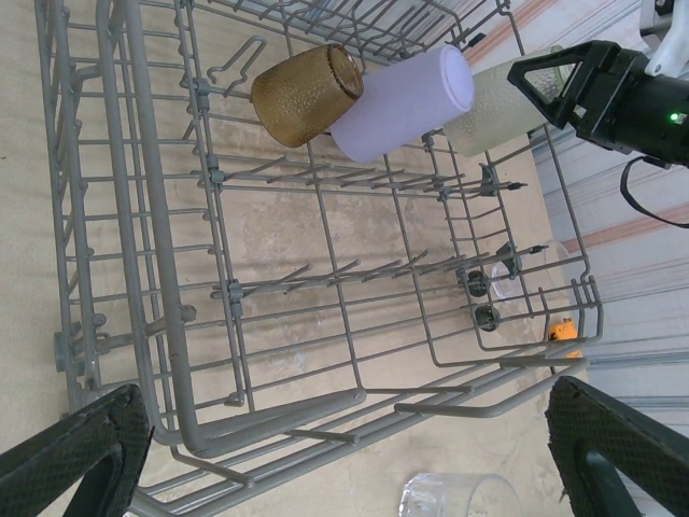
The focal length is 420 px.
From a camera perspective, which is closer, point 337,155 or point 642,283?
point 337,155

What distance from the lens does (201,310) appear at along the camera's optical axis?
13.89 inches

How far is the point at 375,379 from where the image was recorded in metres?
0.444

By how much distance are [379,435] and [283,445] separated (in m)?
0.155

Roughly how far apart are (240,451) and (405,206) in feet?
1.147

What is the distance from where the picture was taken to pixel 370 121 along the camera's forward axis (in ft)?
1.331

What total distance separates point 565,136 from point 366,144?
24.28 inches

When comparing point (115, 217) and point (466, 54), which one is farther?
point (466, 54)

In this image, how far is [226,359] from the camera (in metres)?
0.354

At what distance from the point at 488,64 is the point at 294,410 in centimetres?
72.1

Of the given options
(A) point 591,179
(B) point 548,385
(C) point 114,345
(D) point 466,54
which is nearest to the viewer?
(B) point 548,385

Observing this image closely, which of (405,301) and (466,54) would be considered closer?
(405,301)

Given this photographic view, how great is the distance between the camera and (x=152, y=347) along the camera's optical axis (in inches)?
12.67

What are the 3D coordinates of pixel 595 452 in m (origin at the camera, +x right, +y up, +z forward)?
(0.050, -0.038, 0.081)

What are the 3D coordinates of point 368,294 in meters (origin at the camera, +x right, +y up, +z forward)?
(0.032, -0.043, 0.471)

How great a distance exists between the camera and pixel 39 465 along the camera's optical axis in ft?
0.209

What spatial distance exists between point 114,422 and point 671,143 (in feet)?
1.249

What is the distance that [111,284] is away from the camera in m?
0.316

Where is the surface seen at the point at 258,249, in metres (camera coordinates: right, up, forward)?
(-0.078, 0.006, 0.404)

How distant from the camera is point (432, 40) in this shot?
0.607 m

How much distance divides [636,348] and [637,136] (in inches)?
22.11

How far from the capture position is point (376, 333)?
1.518ft

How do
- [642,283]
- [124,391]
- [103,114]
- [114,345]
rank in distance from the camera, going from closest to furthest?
[124,391] < [114,345] < [103,114] < [642,283]
